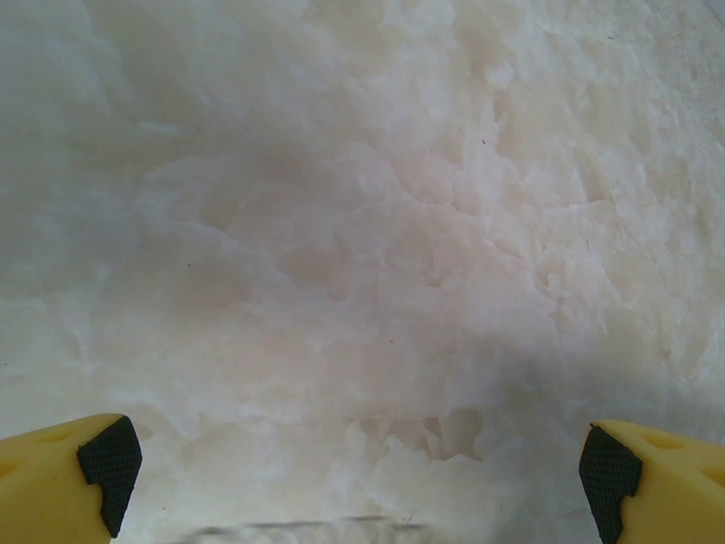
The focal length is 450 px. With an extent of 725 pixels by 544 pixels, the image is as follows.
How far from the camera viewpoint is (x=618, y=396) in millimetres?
305

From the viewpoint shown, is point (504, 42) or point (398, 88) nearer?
point (398, 88)

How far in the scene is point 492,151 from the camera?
258 millimetres

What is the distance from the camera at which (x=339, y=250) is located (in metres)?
0.200

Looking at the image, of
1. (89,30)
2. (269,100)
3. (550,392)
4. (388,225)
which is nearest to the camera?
(89,30)

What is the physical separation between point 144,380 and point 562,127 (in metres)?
0.282

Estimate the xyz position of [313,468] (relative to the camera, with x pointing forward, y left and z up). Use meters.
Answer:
(0.185, 0.020, -0.081)

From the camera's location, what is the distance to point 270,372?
17.9 centimetres

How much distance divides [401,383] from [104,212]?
143mm

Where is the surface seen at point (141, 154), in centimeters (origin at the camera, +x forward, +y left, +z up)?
(16.0, 8.0, 4.2)

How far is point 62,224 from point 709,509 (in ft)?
0.576

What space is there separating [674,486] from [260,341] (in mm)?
140

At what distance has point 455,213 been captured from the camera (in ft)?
0.783

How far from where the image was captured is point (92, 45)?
0.506 feet

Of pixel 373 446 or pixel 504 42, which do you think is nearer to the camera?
pixel 373 446

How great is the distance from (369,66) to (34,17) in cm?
13.3

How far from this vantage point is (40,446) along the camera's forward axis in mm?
74

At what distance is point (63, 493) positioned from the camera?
0.235 ft

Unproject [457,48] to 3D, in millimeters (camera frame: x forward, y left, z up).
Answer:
(250, -53, 124)

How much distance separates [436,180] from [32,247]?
0.576 feet

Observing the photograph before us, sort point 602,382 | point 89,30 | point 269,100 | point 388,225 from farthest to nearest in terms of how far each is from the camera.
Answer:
1. point 602,382
2. point 388,225
3. point 269,100
4. point 89,30

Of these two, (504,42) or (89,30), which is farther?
(504,42)

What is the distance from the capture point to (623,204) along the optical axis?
1.075 feet
